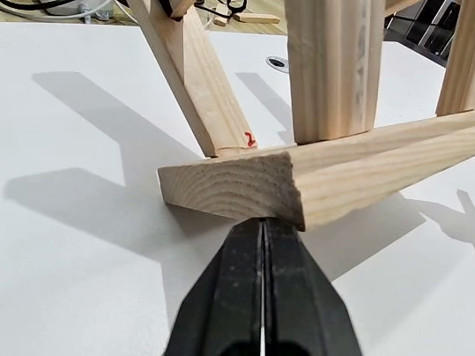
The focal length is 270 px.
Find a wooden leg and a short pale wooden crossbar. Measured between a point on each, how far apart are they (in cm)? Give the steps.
Wooden leg: pixel (335, 34), depth ≈ 8.8 cm
Short pale wooden crossbar: pixel (345, 164), depth ≈ 9.1 cm
Offset in the image plane ≈ 4.2 cm
Depth offset = 9.1 - 8.8 = 0.3 cm
Total distance = sqrt(offset in the image plane^2 + depth offset^2) = sqrt(4.2^2 + 0.3^2) = 4.2 cm
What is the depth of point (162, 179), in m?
0.182
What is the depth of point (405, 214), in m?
0.272
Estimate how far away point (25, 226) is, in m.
0.151
